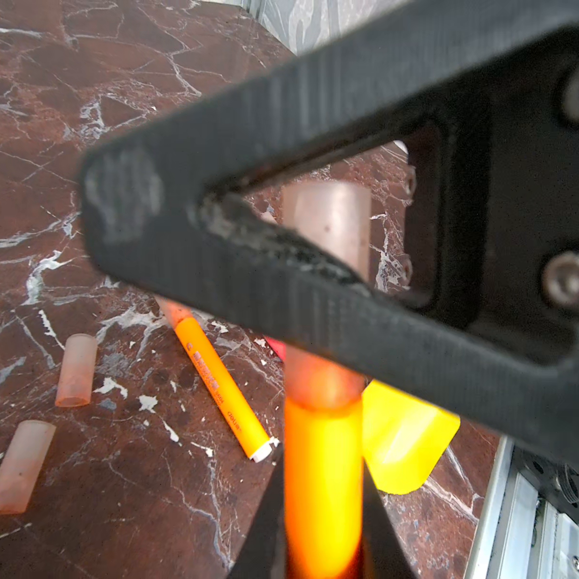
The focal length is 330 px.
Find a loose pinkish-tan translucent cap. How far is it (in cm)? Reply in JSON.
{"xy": [75, 370], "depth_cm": 18.1}
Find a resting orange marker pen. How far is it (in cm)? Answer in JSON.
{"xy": [221, 386], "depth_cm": 20.7}
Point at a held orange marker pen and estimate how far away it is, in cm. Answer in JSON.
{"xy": [322, 451], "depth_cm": 5.5}
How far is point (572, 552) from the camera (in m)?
0.253
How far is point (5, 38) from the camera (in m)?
0.316
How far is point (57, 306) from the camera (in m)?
0.206
